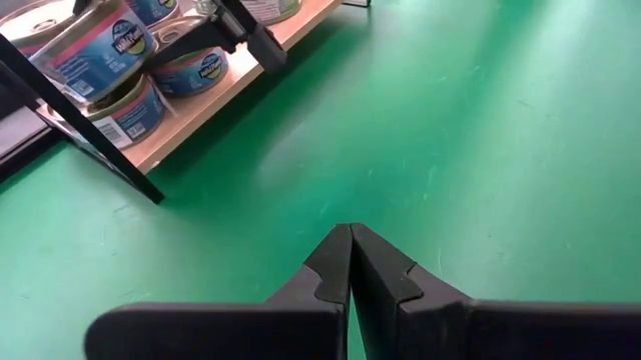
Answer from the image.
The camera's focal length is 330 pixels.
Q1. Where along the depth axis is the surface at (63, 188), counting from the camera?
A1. 34.0 cm, roughly.

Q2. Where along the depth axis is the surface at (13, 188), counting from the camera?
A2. 35.4 cm, roughly.

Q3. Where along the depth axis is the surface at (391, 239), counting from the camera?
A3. 24.2 cm, roughly.

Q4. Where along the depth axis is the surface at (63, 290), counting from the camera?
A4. 26.3 cm, roughly.

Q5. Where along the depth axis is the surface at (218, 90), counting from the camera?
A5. 32.3 cm, roughly.

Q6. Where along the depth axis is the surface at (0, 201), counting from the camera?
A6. 34.4 cm, roughly.

